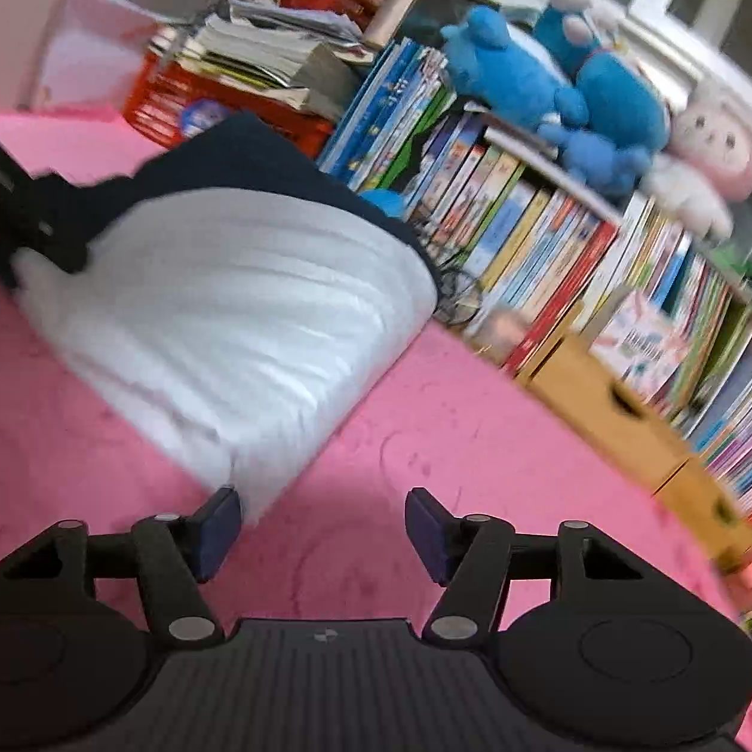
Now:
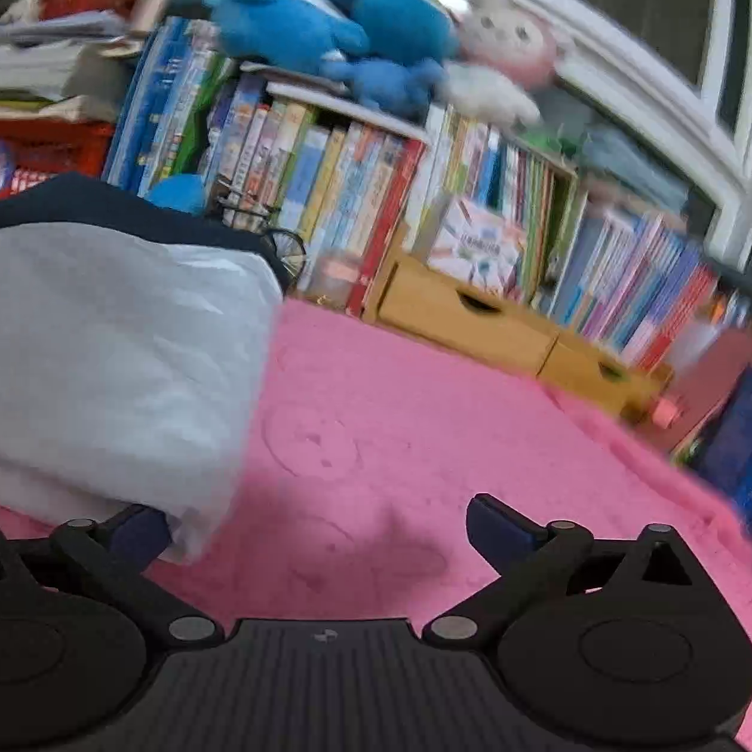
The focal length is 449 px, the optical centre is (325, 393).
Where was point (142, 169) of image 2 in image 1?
[351, 173]
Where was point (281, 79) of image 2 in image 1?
[499, 128]
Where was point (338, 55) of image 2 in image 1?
[557, 119]
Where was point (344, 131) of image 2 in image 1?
[548, 195]
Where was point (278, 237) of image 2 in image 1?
[460, 278]
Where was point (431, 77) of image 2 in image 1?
[639, 166]
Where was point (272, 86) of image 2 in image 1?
[489, 132]
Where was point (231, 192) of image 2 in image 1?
[429, 222]
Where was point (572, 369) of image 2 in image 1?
[688, 498]
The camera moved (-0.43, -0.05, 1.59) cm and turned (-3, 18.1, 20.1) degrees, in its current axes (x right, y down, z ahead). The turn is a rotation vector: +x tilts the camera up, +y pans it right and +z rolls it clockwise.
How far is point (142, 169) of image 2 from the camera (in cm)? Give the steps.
Same point in image 1: (351, 173)
Lens distortion: too large to triangulate
Depth by eye: about 44.4 cm
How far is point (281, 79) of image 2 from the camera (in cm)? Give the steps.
Same point in image 1: (499, 128)
Lens distortion: too large to triangulate
Depth by eye: about 42.9 cm
